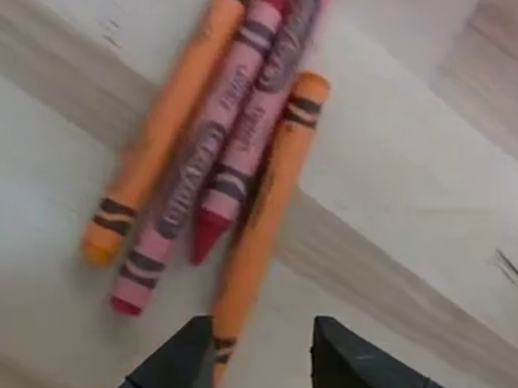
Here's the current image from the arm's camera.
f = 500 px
If someone who confuses left with right were asked to point at the object on the left here, which would they point at, the red crayon at <143, 269> or the orange crayon at <247, 269>?
Answer: the orange crayon
To stack the orange crayon at <247, 269> on top of the red crayon at <143, 269>, which way across the picture must the orange crayon at <247, 269> be moved, left or right?
Answer: left
